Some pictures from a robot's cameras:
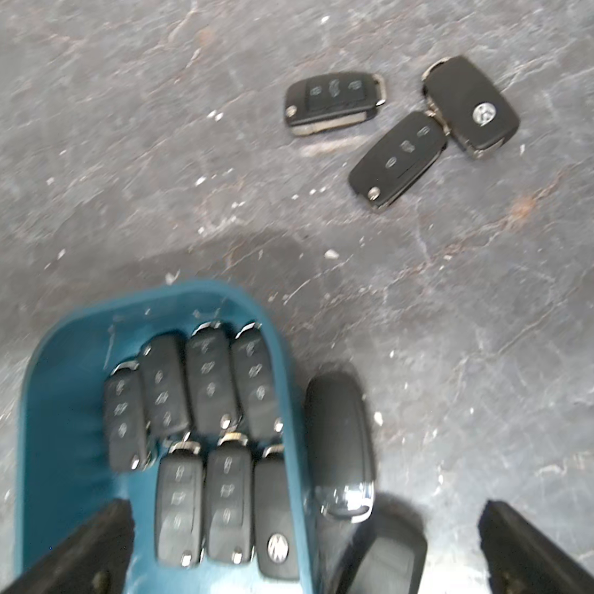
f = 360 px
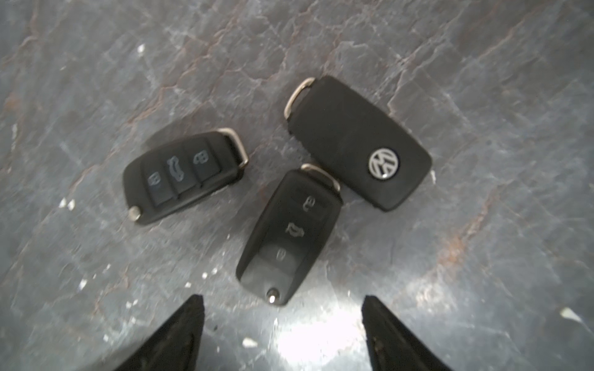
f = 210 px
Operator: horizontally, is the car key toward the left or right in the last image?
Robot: Left
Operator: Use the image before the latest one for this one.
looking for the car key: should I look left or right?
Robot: Right
